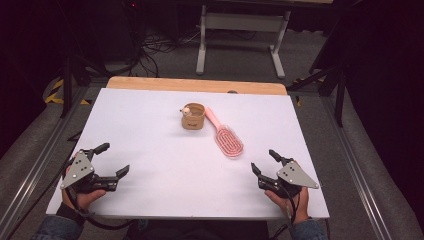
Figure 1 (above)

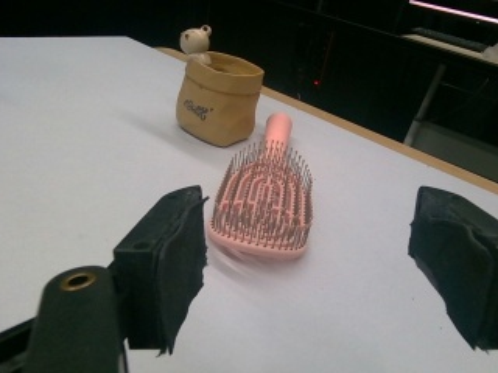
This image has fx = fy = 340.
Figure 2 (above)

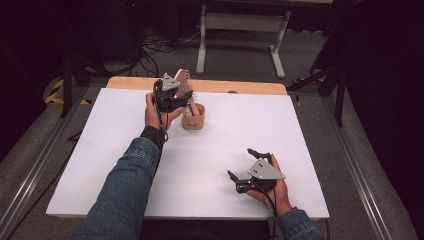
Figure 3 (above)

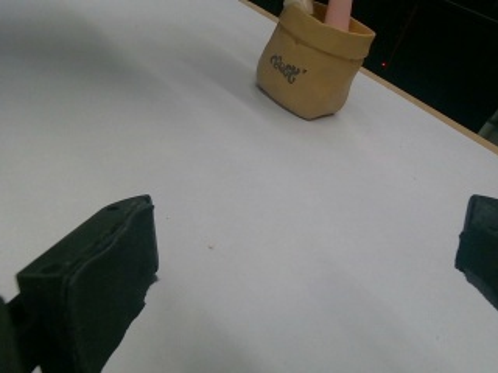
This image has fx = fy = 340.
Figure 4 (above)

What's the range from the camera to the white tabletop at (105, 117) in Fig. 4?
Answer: 21.1 centimetres.
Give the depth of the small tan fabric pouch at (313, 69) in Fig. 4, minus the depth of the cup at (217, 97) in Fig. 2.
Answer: -5.8 centimetres.
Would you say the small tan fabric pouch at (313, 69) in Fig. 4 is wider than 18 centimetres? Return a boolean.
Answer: False
